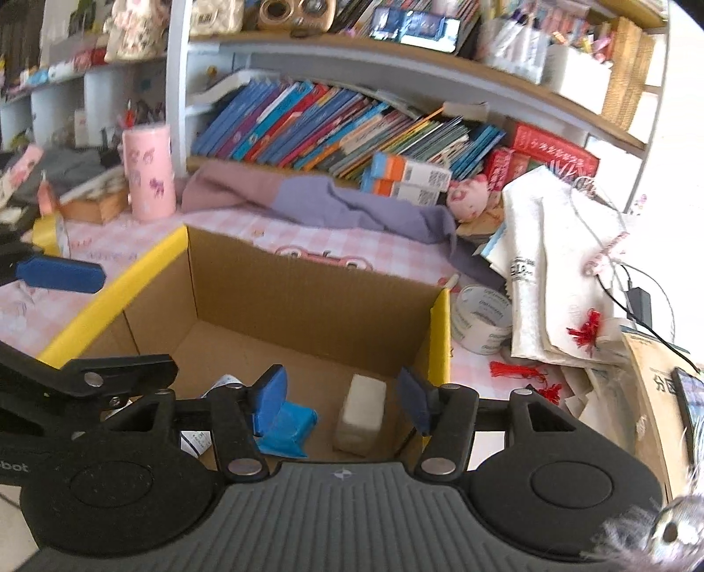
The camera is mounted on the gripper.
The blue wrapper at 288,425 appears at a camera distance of 23.7 cm.
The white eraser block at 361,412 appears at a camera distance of 23.8 cm.
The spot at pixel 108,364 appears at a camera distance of 9.2 cm.
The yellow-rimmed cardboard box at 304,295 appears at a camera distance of 28.1 cm.
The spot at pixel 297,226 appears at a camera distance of 53.6 cm.
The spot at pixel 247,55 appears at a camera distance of 67.8 cm.
